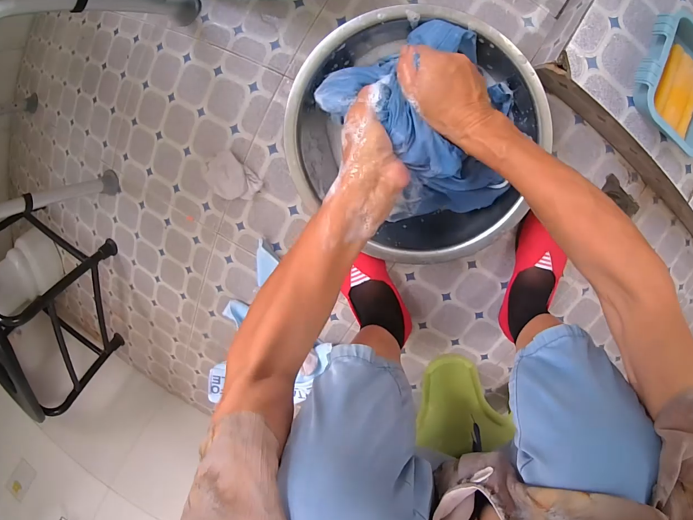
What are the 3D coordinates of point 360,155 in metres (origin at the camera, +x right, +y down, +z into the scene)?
(0.011, -0.096, 0.302)

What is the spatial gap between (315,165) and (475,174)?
0.213 meters

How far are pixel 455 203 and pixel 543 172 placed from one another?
167mm

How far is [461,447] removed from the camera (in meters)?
0.477

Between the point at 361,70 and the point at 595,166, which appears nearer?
the point at 361,70

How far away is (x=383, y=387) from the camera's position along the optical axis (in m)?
0.293

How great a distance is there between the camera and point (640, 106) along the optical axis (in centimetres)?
27.5

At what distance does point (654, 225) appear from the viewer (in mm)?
429

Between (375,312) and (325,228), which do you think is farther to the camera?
(375,312)

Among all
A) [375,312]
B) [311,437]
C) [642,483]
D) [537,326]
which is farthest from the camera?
[375,312]

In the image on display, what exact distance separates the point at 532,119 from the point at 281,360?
400 mm

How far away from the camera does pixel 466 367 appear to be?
0.613m

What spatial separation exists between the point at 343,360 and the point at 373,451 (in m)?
0.124

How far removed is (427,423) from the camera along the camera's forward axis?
0.544 metres

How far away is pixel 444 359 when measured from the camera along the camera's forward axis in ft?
2.100

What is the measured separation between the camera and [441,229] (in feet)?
1.537

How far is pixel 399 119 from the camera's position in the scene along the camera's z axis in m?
0.301

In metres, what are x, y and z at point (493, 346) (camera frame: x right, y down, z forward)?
(0.282, 0.170, 0.603)

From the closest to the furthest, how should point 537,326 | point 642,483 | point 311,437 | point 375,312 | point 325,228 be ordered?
point 642,483
point 311,437
point 325,228
point 537,326
point 375,312

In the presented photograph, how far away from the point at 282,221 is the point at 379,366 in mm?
327

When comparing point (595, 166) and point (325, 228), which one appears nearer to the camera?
point (325, 228)

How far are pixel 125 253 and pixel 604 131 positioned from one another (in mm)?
953

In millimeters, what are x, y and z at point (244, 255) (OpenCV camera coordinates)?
(-190, -8, 616)
